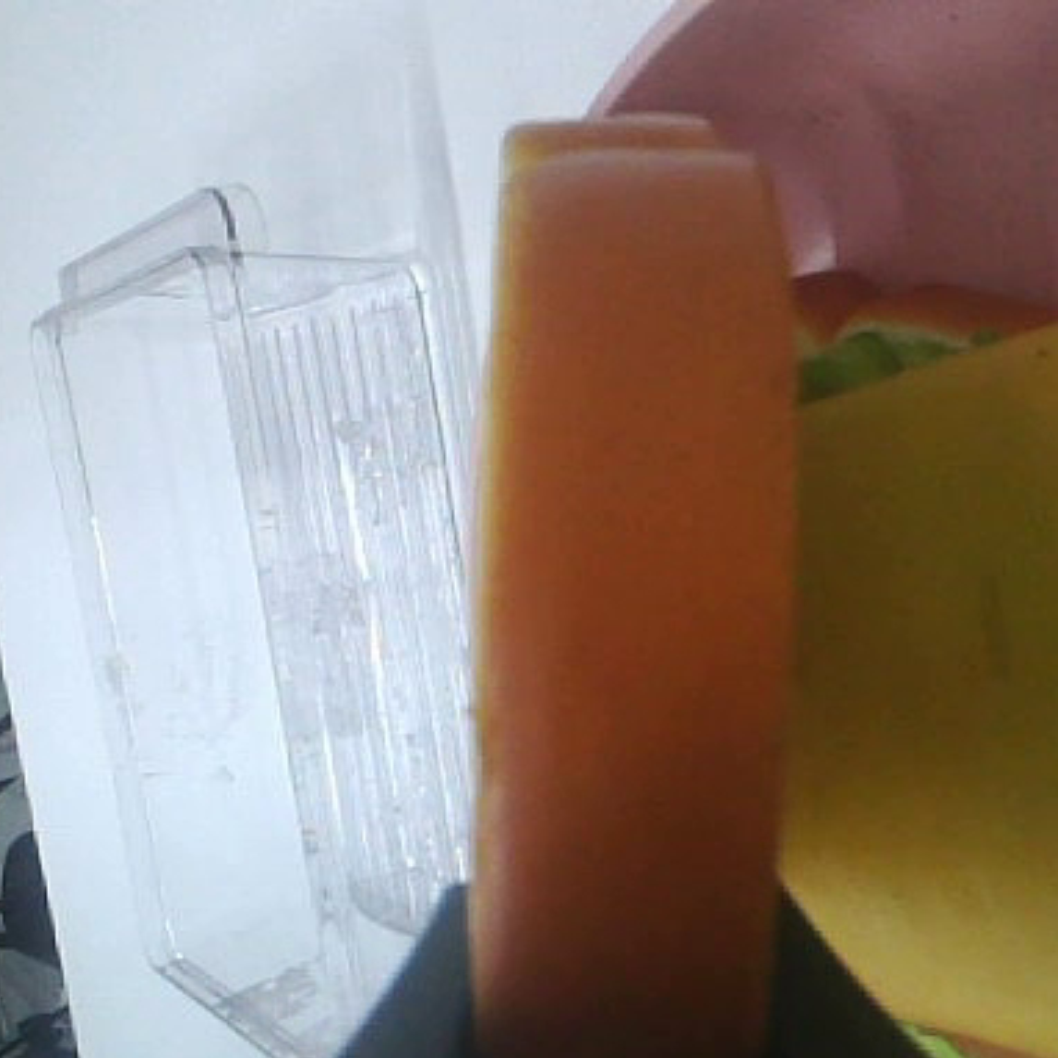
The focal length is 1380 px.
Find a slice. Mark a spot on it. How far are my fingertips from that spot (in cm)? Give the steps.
Where the fingertips would meet: pixel (583, 973), depth ~ 12.0 cm
Slice: pixel (641, 455), depth ~ 8.0 cm
Forward = object depth - fingertip depth = 8.0 - 12.0 = -4.0 cm
Right of the fingertips ~ 0.3 cm
Down from the fingertips ~ -4.0 cm
Distance = sqrt(forward**2 + right**2 + down**2) = sqrt((-4.0)**2 + 0.3**2 + (-4.0)**2) = 5.7 cm
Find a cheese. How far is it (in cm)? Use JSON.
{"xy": [1028, 857], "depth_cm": 14.3}
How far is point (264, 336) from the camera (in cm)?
37.3
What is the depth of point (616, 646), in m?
0.08
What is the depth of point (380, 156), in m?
0.30
